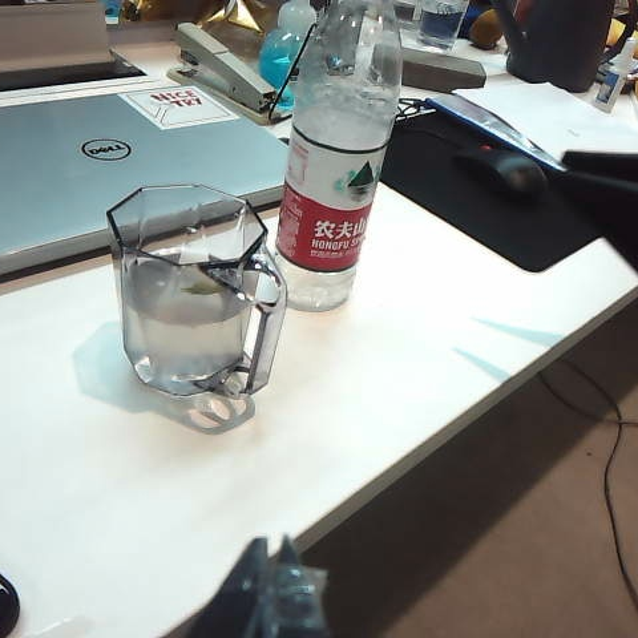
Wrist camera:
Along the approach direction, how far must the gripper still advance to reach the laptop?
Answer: 0.378 m ahead.
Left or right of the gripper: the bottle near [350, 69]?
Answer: Pretty sure it's right.
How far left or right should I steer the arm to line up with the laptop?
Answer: About 0.236 m to the left, I think.
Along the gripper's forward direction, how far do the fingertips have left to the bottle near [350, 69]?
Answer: I'd say 0.298 m.
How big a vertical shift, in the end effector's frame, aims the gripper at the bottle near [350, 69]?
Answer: Offset is 0.038 m up.
